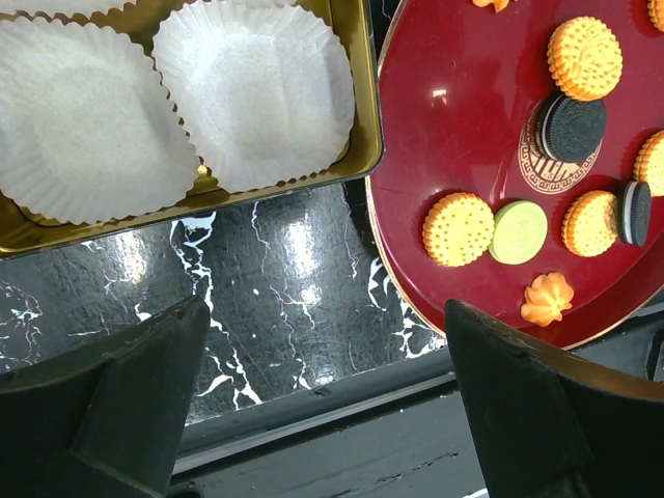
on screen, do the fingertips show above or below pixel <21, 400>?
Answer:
Above.
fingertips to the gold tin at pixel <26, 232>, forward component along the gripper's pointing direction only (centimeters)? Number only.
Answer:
3.3
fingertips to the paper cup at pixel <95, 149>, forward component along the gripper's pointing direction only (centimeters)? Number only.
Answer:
7.6
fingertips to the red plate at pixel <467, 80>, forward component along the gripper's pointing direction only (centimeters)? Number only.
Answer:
15.0
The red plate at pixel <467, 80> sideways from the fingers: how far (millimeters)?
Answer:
80 to the right
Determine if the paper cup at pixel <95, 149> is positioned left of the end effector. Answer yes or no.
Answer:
Yes.
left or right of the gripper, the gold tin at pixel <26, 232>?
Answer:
left
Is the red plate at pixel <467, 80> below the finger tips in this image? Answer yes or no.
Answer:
No.
